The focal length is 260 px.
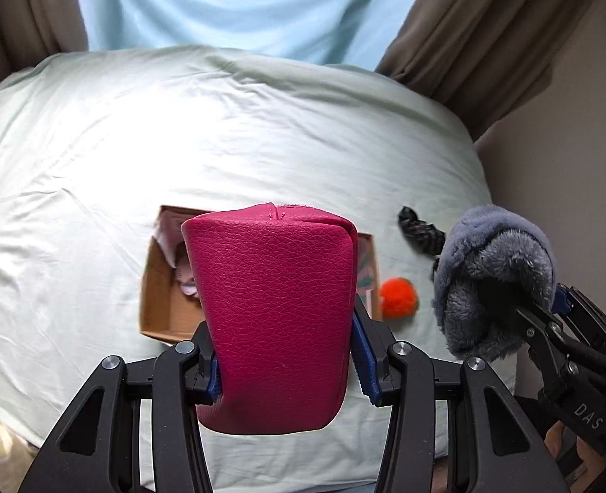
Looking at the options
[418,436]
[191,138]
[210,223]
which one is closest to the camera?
[418,436]

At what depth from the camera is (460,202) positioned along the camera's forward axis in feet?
2.060

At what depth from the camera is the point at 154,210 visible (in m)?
0.388

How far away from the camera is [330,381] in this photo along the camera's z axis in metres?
0.089

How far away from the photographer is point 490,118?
0.728 meters

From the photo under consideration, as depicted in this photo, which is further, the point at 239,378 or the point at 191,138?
the point at 191,138

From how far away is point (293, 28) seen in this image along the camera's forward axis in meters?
0.644

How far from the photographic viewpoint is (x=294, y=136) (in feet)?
1.757

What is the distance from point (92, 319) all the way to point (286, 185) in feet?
1.375

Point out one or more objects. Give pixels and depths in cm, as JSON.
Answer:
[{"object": "magenta pouch", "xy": [273, 312], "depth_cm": 8.2}, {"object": "orange pompom", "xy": [398, 298], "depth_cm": 42.5}, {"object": "open cardboard box", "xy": [159, 304], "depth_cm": 31.1}]

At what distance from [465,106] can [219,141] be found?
0.913m

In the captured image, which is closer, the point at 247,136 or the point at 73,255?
the point at 73,255

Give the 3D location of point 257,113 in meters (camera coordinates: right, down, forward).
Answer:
(-0.101, -0.302, 0.531)

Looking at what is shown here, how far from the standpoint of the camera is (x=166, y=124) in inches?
17.91

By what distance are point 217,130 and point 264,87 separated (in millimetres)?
193

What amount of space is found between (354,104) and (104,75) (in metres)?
0.734

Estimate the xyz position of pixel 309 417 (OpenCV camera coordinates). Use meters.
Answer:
(0.003, 0.069, 0.088)

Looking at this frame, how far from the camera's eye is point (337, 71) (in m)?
0.635
